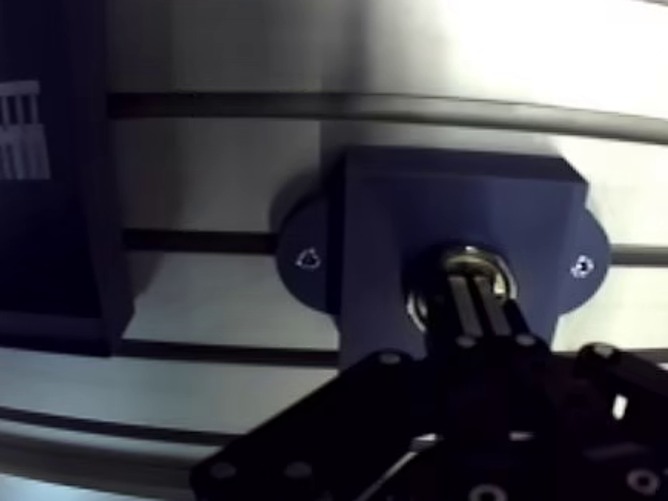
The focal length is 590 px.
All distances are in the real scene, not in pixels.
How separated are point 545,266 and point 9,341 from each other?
0.194m

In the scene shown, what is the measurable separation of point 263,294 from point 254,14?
0.329 ft

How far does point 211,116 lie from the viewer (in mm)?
187

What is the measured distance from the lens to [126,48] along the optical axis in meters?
0.175

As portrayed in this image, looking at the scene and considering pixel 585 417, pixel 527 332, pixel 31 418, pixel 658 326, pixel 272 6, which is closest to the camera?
pixel 585 417

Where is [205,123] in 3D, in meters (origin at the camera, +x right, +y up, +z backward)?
(-0.042, 0.041, -0.188)

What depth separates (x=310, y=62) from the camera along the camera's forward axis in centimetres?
17.6

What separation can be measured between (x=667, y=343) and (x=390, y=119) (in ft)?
0.513

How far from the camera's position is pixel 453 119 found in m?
0.189

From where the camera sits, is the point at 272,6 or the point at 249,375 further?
the point at 249,375

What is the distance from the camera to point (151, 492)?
0.849ft

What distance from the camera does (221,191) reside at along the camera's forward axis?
19.8 centimetres

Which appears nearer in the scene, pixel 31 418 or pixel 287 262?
pixel 287 262

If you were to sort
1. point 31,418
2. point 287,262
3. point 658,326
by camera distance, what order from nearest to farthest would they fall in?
point 287,262 → point 658,326 → point 31,418

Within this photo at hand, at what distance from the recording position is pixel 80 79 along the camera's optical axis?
0.165 m

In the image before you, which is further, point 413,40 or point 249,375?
point 249,375

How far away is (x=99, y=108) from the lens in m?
0.176

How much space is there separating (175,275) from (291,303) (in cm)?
4.4

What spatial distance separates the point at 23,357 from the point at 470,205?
201mm

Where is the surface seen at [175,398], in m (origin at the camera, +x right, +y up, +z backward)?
(-0.069, -0.064, -0.243)

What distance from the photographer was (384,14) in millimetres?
169

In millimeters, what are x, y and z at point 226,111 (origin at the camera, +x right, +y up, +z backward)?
(-36, 46, -188)
